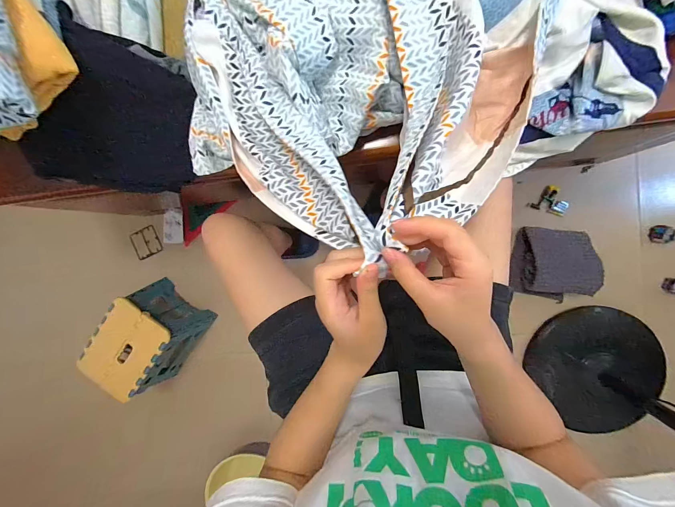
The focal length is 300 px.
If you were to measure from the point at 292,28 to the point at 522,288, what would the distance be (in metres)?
0.895

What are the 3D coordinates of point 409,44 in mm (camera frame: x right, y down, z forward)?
(86, -250, 365)

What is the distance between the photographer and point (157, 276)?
1079mm

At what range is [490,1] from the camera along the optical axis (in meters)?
0.357

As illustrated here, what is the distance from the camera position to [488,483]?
0.824 feet

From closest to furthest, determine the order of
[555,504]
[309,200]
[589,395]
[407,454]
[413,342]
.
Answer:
1. [555,504]
2. [407,454]
3. [309,200]
4. [413,342]
5. [589,395]

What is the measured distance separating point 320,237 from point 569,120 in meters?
0.372

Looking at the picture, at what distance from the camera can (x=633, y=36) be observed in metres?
0.361

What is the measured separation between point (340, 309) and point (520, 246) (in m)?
0.844

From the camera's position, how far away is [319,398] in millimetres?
329

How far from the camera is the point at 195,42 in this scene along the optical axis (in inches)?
15.69

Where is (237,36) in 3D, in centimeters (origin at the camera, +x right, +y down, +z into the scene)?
(-13.1, -28.6, 40.1)

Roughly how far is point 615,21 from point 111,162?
2.619 feet

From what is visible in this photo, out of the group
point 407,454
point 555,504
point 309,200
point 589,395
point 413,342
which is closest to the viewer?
point 555,504

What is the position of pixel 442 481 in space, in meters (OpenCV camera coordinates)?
(0.091, 0.199, 0.265)

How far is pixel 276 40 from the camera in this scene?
1.158 feet

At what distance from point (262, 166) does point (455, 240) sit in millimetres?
283

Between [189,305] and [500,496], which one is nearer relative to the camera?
[500,496]

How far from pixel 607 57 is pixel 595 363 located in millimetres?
929

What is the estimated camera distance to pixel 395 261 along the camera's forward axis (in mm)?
245

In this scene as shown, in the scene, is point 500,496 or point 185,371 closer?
point 500,496

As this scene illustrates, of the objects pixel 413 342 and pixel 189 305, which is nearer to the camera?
pixel 413 342

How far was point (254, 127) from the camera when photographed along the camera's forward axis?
1.379 feet
